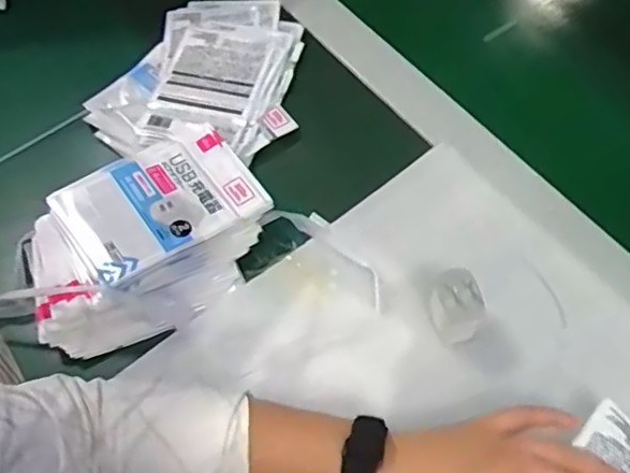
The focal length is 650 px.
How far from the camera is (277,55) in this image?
0.64 meters

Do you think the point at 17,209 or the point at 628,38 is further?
the point at 628,38

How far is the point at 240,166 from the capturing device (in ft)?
1.82

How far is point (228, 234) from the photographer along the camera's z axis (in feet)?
1.75

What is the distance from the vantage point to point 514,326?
0.51 m

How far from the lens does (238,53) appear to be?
0.64m

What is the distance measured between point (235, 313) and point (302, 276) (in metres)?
0.06

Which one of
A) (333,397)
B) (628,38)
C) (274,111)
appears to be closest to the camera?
(333,397)

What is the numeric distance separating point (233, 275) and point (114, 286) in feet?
0.32

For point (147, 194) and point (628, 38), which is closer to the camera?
point (147, 194)

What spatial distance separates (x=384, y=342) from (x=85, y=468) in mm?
228

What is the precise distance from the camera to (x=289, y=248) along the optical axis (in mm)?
557

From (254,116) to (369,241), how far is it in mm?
167

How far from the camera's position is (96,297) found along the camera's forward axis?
1.640 feet

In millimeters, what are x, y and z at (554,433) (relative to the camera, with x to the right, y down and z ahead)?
(159, 131, 434)

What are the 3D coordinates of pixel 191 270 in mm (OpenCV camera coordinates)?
(-100, 27, 528)

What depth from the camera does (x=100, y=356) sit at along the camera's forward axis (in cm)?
52.2

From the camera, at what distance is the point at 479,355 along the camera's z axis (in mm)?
501

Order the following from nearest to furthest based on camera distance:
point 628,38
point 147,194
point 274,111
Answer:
point 147,194 → point 274,111 → point 628,38

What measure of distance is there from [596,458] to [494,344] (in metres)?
0.11

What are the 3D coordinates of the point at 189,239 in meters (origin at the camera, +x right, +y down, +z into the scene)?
(-0.099, 0.002, 0.514)

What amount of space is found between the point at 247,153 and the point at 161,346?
191 mm

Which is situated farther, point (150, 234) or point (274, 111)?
point (274, 111)
